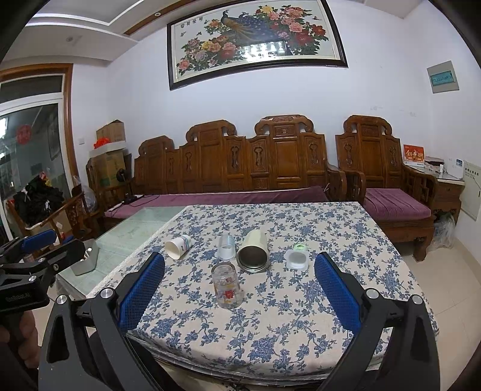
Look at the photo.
> When swapping the cream metal tumbler at pixel <253, 251> and the white paper cup at pixel <177, 246>, which object travels toward the right of the frame: the cream metal tumbler at pixel <253, 251> or the white paper cup at pixel <177, 246>?
The white paper cup.
> If every pixel's y is replaced by the image height minus y, which side of the small white cup at pixel <298, 257> does the white paper cup at pixel <177, 246> land on, left or right?
Left.
